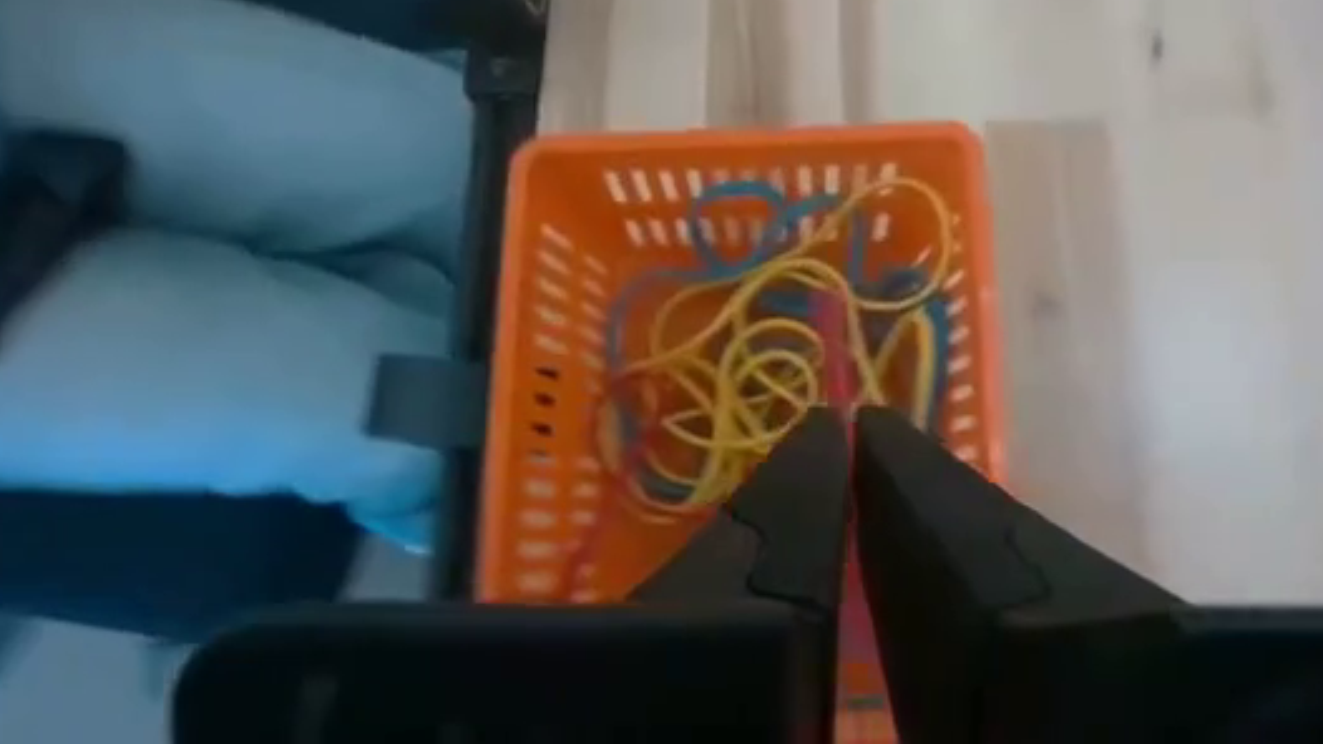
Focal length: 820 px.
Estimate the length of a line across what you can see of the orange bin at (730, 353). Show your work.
Actual size: about 11.3 cm
Edges: (494, 371), (999, 354)
Size in pixels = sqrt((999 - 494)^2 + (371 - 354)^2) = 505 px
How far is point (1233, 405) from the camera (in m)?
0.228
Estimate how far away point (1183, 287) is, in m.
0.237
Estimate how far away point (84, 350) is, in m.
0.364
